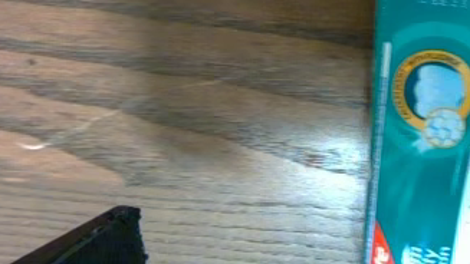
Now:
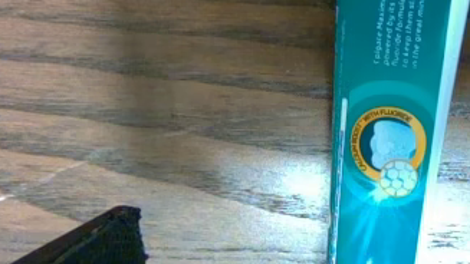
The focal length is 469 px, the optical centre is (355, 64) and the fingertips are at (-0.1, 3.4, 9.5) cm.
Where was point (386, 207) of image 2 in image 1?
[430, 158]
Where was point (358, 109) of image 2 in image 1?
[403, 53]
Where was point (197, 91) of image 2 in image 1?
[232, 38]
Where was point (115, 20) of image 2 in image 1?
out of view
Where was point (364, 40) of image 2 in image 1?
out of view
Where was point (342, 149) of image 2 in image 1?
[384, 97]
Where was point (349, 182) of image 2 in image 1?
[392, 132]
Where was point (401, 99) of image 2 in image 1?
[450, 42]
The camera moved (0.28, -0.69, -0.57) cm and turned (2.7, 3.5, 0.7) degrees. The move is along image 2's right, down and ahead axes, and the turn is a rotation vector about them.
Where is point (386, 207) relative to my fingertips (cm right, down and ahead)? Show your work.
In image 1: (430, 158)
Lens distortion: small
With the camera's turn undone = (430, 158) rotated by (-2.7, -3.5, -0.7) degrees = (403, 180)
Disparity in y = 180 − 207 = -27 px
Pixels from centre = 180 − 64 = 116 px
Depth = (focal length × move down − pixels from centre × move ahead) ÷ disparity = (469 × (-0.69) − 116 × (-0.57)) ÷ (-27) = (-323.61 − (-66.12)) ÷ (-27) = -257.49 ÷ (-27) = 9.5 cm
Right of the camera = (x − centre x) × depth ÷ focal length = (386 − 355) × 9.5 ÷ 469 = 0.6 cm
Down from the camera = (y − centre y) × depth ÷ focal length = (207 − 64) × 9.5 ÷ 469 = 2.9 cm
Offset = (right, down, depth) − fingertips = (0.6, 2.9, 9.5) − (-0.1, 3.4, 9.5) = (0.7, -0.5, 0.0) cm
Between the fingers? yes
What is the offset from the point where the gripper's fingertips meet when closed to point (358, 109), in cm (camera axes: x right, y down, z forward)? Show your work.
In image 1: (403, 53)
Lens distortion: small
With the camera's turn undone = (403, 53) rotated by (-2.7, -3.5, -0.7) degrees = (374, 75)
Disparity in y = 75 − 109 = -34 px
Pixels from centre = 75 − 64 = 11 px
Depth = (focal length × move down − pixels from centre × move ahead) ÷ disparity = (469 × (-0.69) − 11 × (-0.57)) ÷ (-34) = (-323.61 − (-6.27)) ÷ (-34) = -317.34 ÷ (-34) = 9.3 cm
Right of the camera = (x − centre x) × depth ÷ focal length = (358 − 355) × 9.3 ÷ 469 = 0.1 cm
Down from the camera = (y − centre y) × depth ÷ focal length = (109 − 64) × 9.3 ÷ 469 = 0.9 cm
Offset = (right, down, depth) − fingertips = (0.1, 0.9, 9.3) − (-0.1, 3.4, 9.5) = (0.2, -2.5, -0.2) cm
Between the fingers? no
